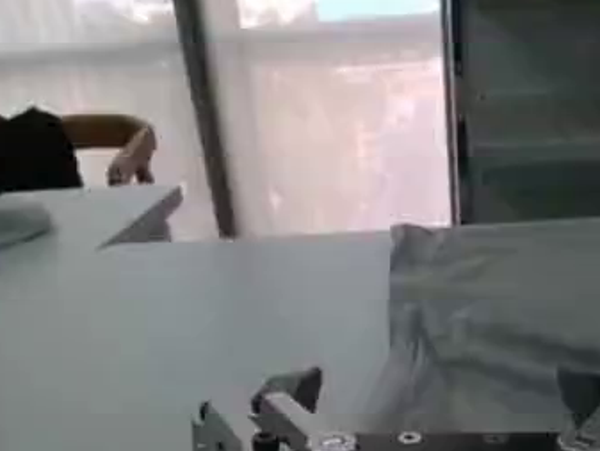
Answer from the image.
What's the distance to the spot at pixel <506, 16> from the camera position? Use a full sentence. Answer: From the look of it, the spot at pixel <506, 16> is 1.26 meters from the camera.
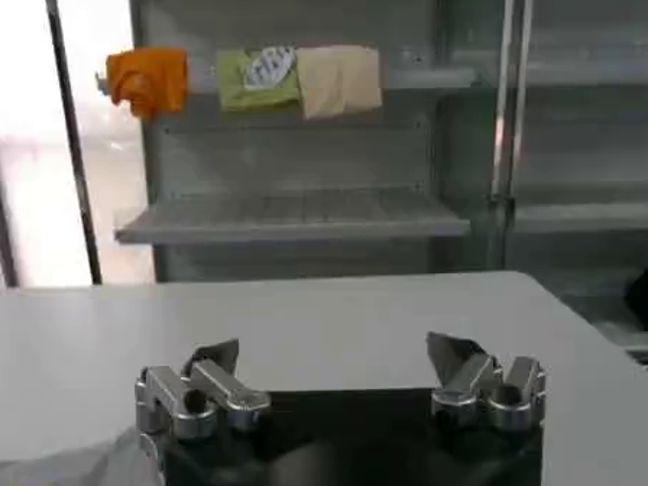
What's the distance to the spot at pixel <130, 146> from the camera position? Use a full sentence. Answer: From the look of it, the spot at pixel <130, 146> is 1.73 meters from the camera.
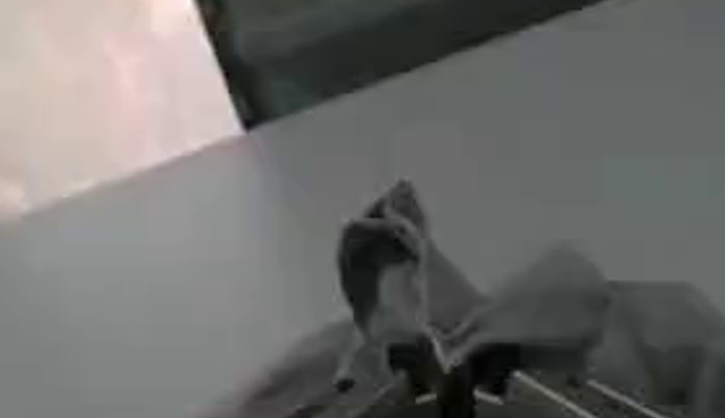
What's the distance to the spot at pixel <1, 393> from the camera position? Use a full sentence. Answer: From the look of it, the spot at pixel <1, 393> is 0.41 meters from the camera.
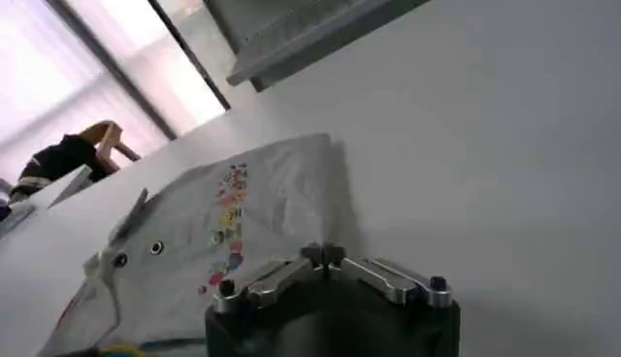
What's the distance to the spot at pixel <316, 58> from the camera position? Use a full sentence. Answer: From the look of it, the spot at pixel <316, 58> is 1.43 meters from the camera.
